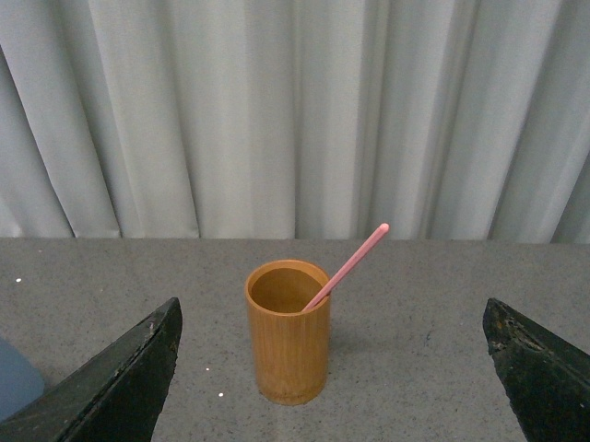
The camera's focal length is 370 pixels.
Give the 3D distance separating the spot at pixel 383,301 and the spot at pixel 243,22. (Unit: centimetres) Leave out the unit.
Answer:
41.9
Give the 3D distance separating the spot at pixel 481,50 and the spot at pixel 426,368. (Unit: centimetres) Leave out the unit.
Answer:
46.1
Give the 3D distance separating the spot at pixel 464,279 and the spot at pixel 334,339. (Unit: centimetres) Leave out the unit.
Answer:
23.9
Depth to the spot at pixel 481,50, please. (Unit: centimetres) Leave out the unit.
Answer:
54.1
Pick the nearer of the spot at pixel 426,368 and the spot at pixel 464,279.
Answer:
spot at pixel 426,368
